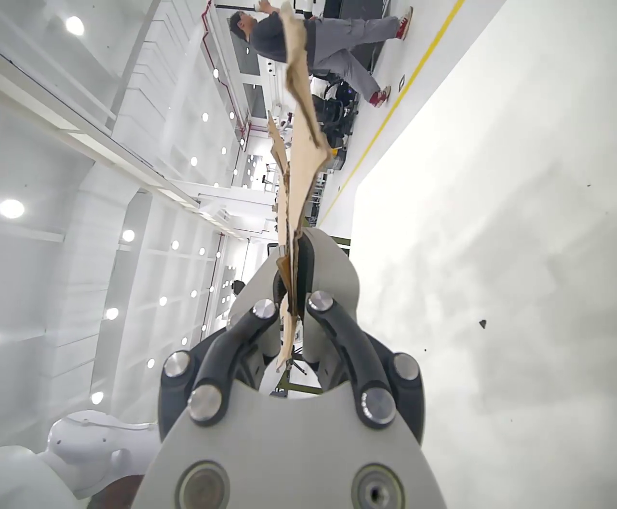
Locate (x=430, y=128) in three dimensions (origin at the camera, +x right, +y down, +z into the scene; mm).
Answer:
(199, -180, 338)

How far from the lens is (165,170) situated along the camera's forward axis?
474.3 centimetres

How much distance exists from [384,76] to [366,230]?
2.786 metres

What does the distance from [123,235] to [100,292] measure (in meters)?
1.179

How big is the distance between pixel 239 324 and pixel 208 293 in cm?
779.8

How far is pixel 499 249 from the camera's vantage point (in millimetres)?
195

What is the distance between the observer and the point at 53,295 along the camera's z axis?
3.279m

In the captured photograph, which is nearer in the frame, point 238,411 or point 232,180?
point 238,411

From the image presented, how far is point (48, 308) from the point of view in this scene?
3.221 meters

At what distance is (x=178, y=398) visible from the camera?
0.202ft

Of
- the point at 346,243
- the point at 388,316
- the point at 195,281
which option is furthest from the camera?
the point at 195,281

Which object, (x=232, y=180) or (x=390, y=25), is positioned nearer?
(x=390, y=25)

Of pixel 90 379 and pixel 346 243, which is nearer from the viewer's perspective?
pixel 346 243

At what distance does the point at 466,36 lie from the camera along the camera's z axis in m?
1.171

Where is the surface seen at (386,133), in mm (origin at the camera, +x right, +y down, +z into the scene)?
(859, -1118, 2229)

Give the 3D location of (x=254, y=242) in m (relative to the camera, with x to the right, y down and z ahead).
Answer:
(-1.487, -0.100, 7.398)

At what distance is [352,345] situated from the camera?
2.77 inches

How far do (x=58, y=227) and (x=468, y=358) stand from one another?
4.967 m

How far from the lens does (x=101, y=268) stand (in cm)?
402.9

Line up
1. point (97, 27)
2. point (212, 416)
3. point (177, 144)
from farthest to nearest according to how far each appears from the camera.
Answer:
1. point (177, 144)
2. point (97, 27)
3. point (212, 416)

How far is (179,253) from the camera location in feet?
18.956

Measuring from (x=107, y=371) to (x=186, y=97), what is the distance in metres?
5.869

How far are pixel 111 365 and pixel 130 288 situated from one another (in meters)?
1.418
